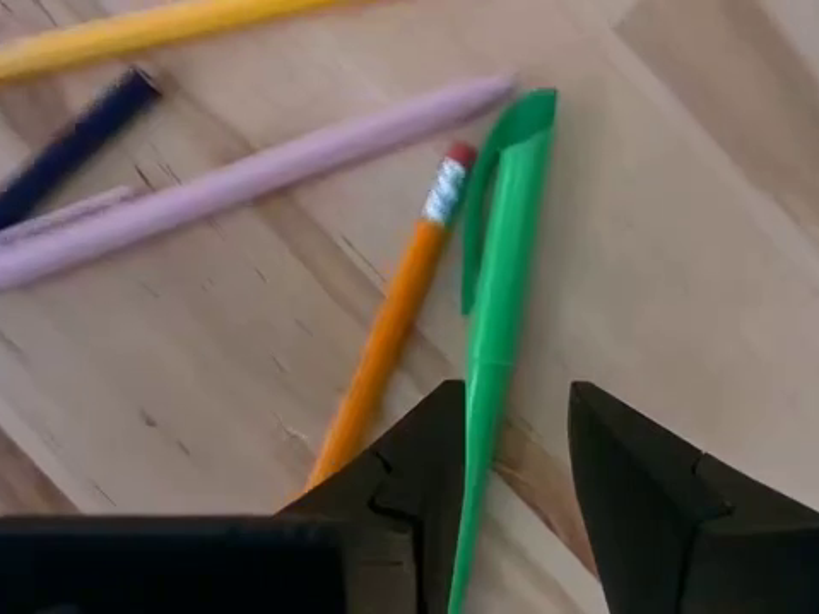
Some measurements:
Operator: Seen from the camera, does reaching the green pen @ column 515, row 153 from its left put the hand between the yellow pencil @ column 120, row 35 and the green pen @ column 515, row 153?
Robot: Yes.
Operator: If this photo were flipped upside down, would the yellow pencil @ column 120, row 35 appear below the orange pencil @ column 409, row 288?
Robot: Yes.
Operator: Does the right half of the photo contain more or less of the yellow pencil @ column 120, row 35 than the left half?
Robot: Less.
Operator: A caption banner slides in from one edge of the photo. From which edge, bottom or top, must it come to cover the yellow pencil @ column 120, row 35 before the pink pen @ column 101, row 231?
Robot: Top.
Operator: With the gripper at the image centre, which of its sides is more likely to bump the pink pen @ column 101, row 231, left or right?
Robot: Left.
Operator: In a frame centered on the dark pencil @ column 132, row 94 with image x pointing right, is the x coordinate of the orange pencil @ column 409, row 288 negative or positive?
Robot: Positive.
